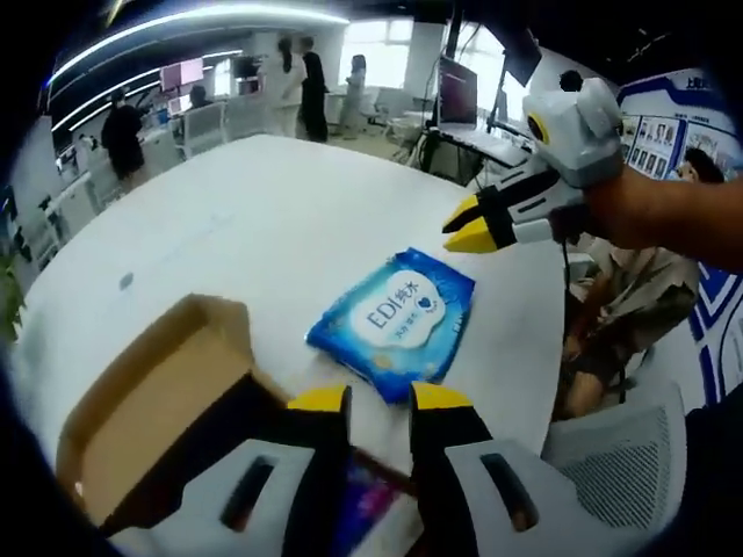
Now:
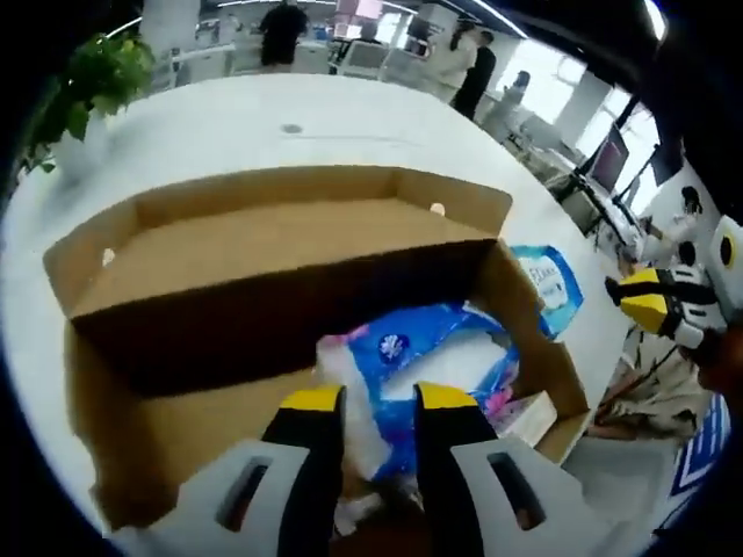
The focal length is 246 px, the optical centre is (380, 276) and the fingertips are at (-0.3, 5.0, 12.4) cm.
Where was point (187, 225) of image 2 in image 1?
[99, 437]
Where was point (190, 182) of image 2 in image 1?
[82, 401]
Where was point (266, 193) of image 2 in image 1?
[120, 385]
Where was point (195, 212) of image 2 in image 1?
[97, 424]
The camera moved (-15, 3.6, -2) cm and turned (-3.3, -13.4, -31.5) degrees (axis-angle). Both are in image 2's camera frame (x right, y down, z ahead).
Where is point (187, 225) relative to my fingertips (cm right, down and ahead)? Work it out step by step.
Same point in image 1: (99, 437)
Lens distortion: too large to triangulate
Depth: about 16.6 cm
Right of the camera: about -17.3 cm
Down from the camera: about -4.6 cm
From the fingertips = (right, down, depth) - fingertips = (-17.3, -4.6, 16.6) - (-0.3, 5.0, 12.4) = (-17.0, -9.6, 4.2) cm
Between the fingers? no
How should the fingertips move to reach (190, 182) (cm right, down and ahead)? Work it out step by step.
Same point in image 1: (82, 401)
Lens distortion: too large to triangulate
Depth: about 16.6 cm
Right of the camera: about -17.8 cm
Down from the camera: about -8.8 cm
From the fingertips = (right, down, depth) - fingertips = (-17.8, -8.8, 16.6) - (-0.3, 5.0, 12.4) = (-17.5, -13.8, 4.2) cm
Between the fingers? no
